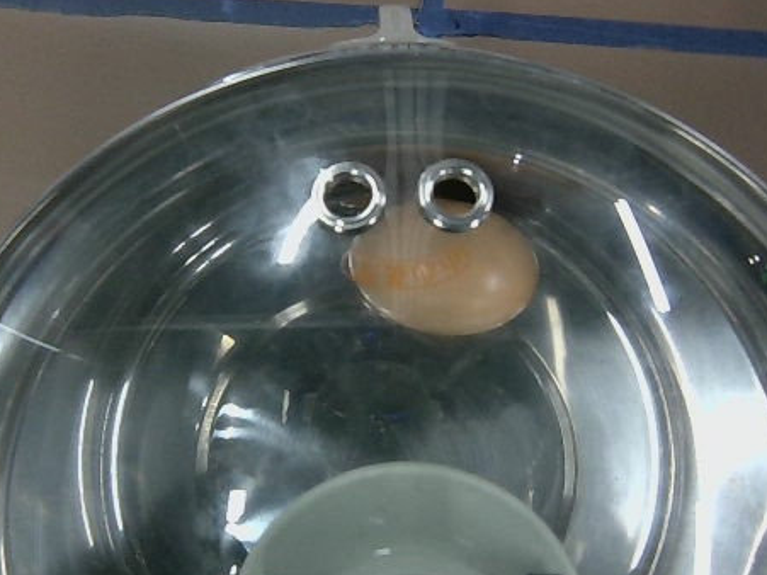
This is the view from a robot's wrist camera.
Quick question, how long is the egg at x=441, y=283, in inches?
2.3 in, roughly.
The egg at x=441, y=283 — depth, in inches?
About 9.2 in from the camera.
